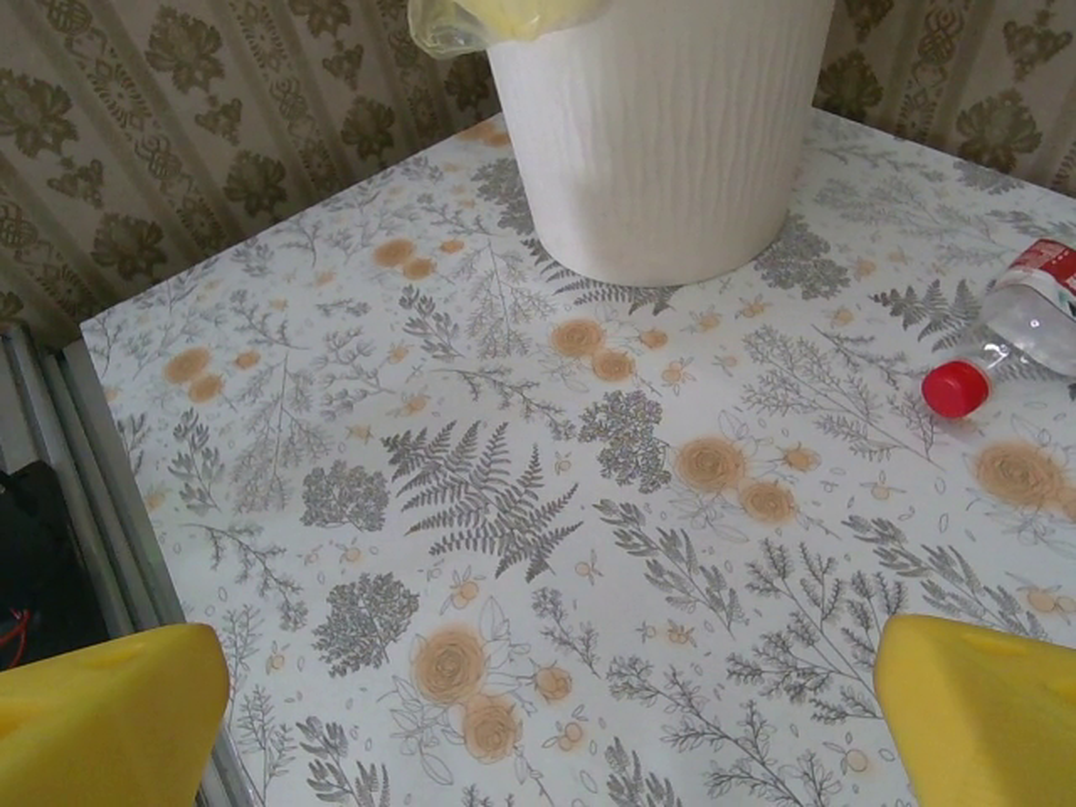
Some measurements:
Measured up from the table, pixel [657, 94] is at 6.4 inches.
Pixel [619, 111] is 6.0 inches above the table.
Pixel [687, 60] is 7.1 inches above the table.
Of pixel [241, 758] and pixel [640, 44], pixel [241, 758] is lower.
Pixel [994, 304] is 1.3 inches above the table.
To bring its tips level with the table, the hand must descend 10.1 inches.
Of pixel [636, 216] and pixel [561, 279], pixel [561, 279] is lower.
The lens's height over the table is 13.8 inches.
